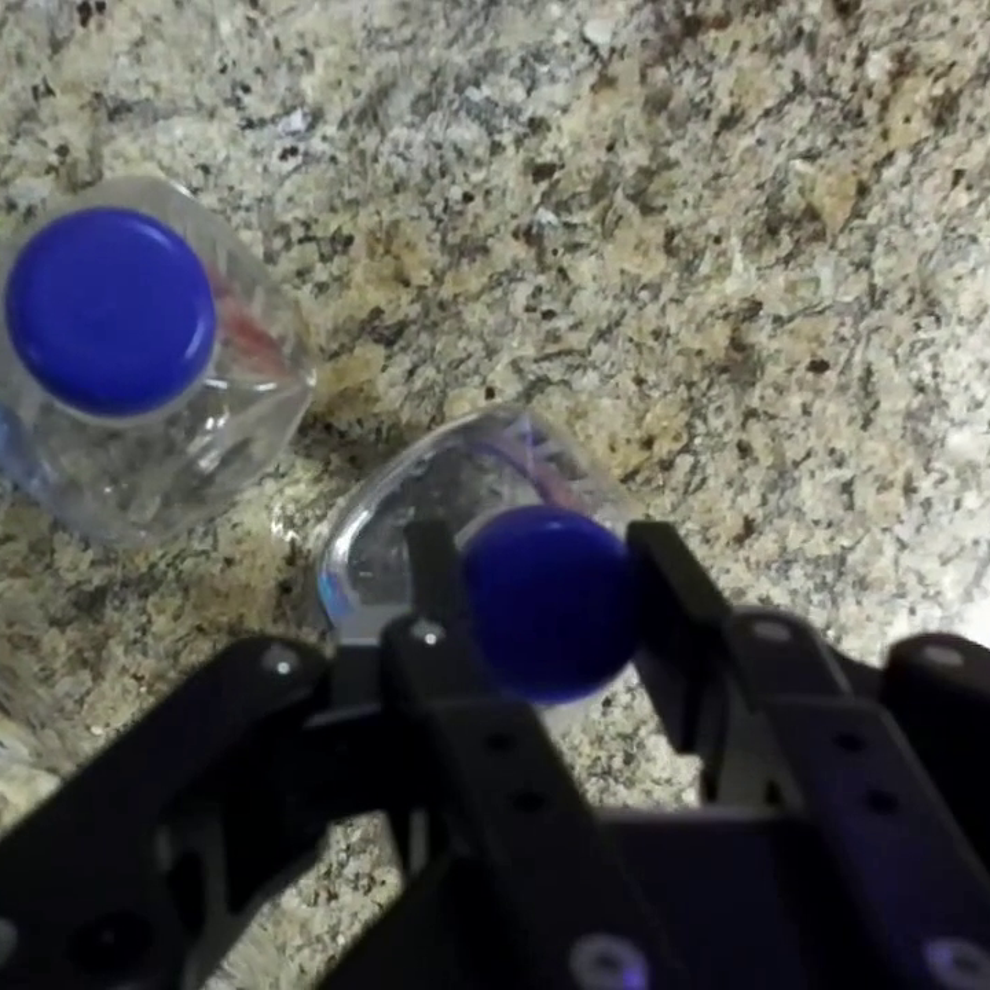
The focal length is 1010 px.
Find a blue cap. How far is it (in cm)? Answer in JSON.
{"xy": [112, 314], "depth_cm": 14.3}
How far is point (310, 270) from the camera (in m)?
0.331
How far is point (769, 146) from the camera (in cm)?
35.7
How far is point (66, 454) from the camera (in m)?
0.182
